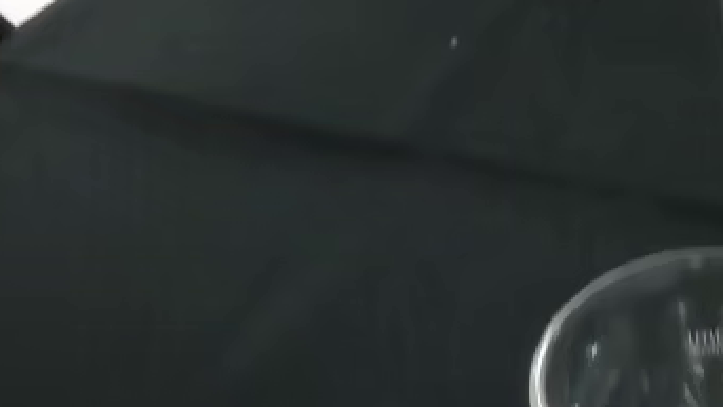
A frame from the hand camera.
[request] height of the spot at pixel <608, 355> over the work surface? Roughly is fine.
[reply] Roughly 82 mm
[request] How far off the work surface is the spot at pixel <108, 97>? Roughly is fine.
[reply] Roughly 0 mm
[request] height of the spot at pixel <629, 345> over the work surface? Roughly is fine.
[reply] Roughly 81 mm
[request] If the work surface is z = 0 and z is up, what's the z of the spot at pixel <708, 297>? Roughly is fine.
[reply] Roughly 88 mm
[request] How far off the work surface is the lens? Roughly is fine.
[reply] Roughly 293 mm
